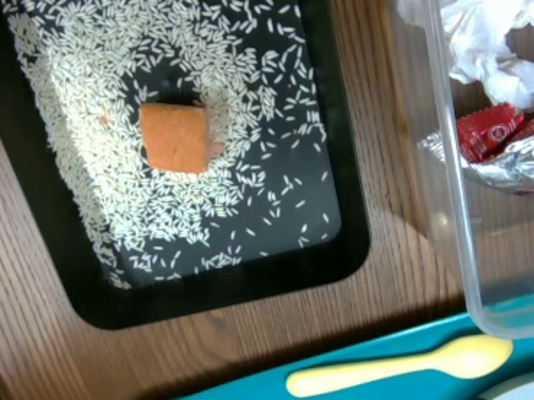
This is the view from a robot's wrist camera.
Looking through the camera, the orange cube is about 26.4 cm away.
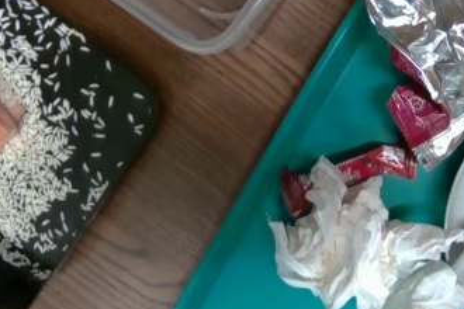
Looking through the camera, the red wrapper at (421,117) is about 24.7 cm away.
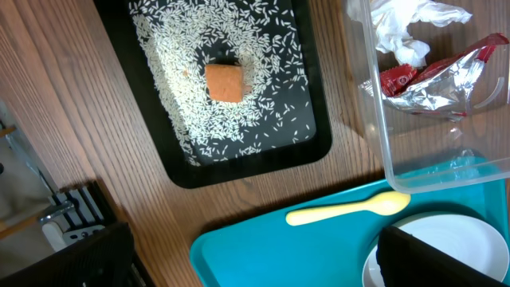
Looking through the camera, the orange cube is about 26.4 cm away.
